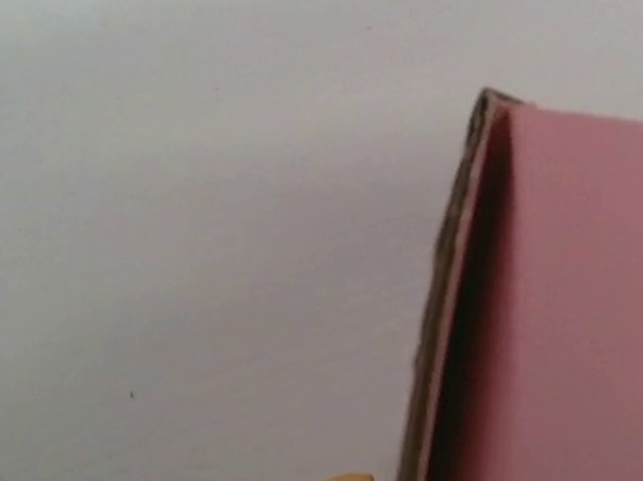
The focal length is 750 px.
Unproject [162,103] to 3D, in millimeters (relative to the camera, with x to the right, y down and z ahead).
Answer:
(-36, -31, 174)

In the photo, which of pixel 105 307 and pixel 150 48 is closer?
pixel 105 307

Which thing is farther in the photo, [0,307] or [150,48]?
[150,48]

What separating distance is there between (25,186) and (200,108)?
41mm

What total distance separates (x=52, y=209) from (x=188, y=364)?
0.05 metres

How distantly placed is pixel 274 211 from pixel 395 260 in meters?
0.03

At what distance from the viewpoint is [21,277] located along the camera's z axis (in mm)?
156

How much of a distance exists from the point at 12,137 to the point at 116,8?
4.2 centimetres

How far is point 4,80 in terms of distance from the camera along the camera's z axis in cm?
17.9

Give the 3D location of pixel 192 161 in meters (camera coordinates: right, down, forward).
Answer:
(-0.028, -0.017, 0.166)

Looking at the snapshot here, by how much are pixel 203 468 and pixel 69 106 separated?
0.291 feet

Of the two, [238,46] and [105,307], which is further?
[238,46]

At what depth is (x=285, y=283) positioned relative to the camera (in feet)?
0.50

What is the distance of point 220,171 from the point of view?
165 mm

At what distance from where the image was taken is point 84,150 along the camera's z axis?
16.9 centimetres

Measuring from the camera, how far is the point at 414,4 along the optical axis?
18.4cm

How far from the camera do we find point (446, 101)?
0.558 feet

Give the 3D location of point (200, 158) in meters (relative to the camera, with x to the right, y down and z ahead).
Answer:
(-0.026, -0.018, 0.166)

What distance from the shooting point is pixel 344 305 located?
14.9 centimetres

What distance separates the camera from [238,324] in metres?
0.15

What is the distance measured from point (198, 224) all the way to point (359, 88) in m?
0.05
